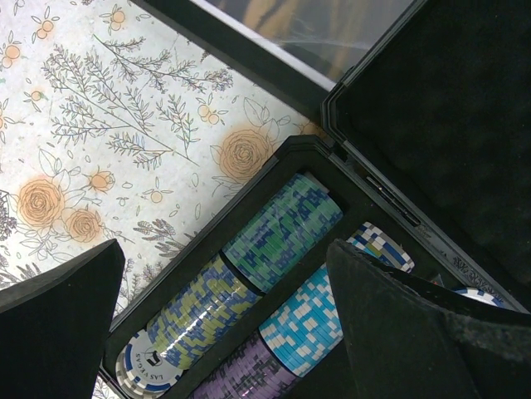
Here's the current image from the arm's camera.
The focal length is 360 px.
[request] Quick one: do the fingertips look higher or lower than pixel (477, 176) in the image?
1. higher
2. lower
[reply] 2. lower
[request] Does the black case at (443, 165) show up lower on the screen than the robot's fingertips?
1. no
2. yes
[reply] 1. no
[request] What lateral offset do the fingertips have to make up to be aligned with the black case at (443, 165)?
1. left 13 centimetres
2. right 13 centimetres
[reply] 2. right 13 centimetres
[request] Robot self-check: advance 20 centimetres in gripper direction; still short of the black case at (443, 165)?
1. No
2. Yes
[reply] 1. No
